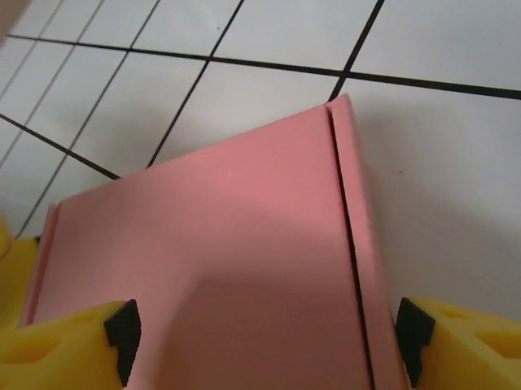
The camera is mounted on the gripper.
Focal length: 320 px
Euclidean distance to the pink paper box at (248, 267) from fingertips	20 mm
